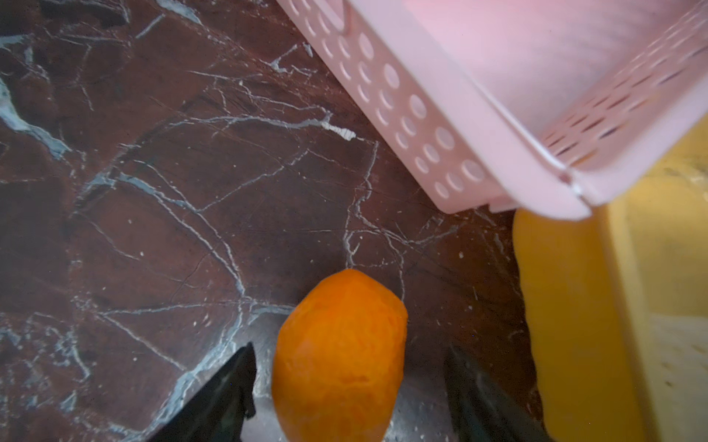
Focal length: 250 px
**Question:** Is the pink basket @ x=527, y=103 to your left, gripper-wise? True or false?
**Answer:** false

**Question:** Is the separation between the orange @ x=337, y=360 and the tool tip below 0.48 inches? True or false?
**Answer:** false

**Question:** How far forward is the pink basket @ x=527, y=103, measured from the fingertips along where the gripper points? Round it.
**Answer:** 4 inches

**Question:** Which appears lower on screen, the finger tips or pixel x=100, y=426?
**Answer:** pixel x=100, y=426

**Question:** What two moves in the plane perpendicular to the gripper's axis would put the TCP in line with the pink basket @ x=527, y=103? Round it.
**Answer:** right: 4 inches, then up: 3 inches

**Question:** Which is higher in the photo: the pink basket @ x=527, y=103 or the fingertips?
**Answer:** the pink basket @ x=527, y=103

